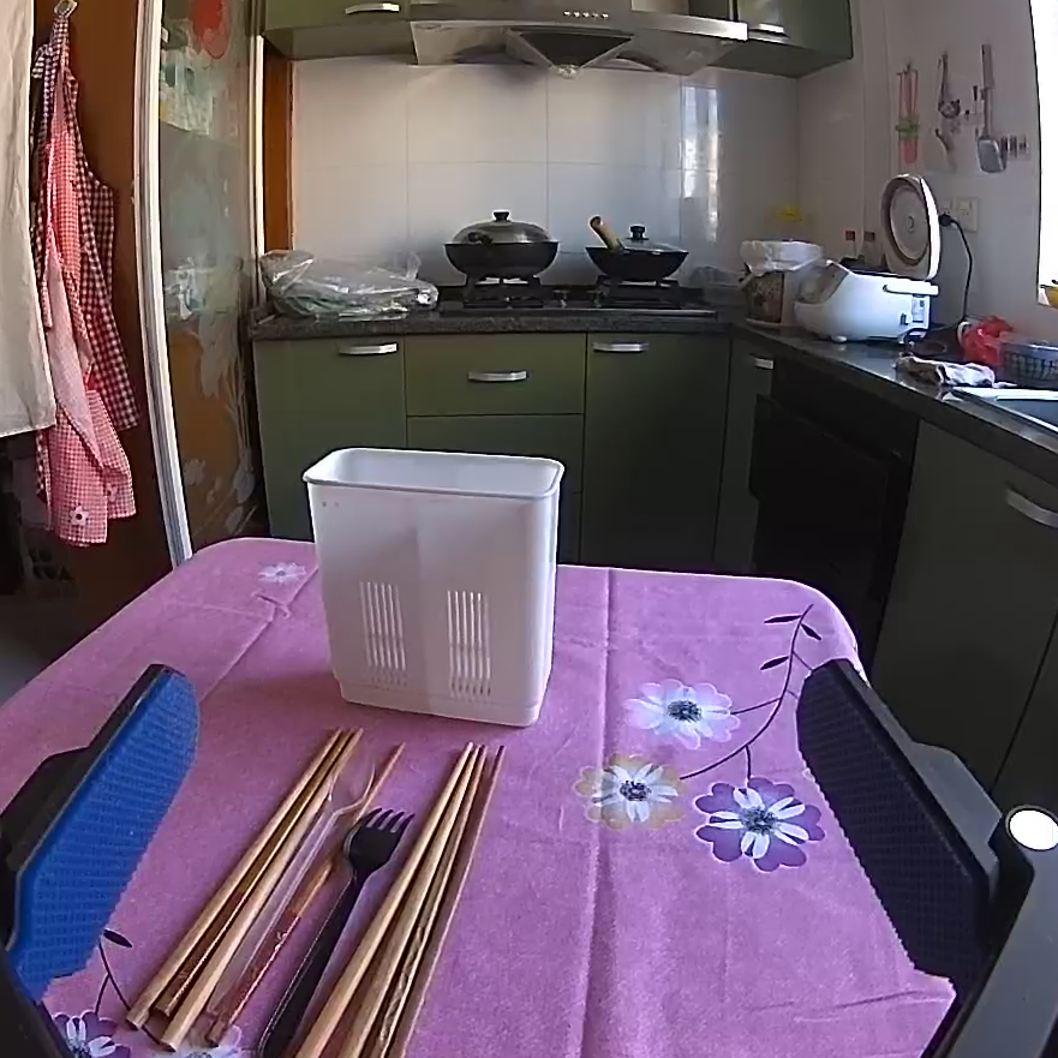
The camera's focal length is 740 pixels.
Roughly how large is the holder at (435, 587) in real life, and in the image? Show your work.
Physical size ≈ 16.3 cm
Edges: (418, 713), (434, 452)
Size in pixels = √((434 - 418)² + (713 - 452)²) = 261 px
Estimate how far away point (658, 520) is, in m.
2.040
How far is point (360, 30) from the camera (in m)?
1.790
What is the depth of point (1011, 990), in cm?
4.2
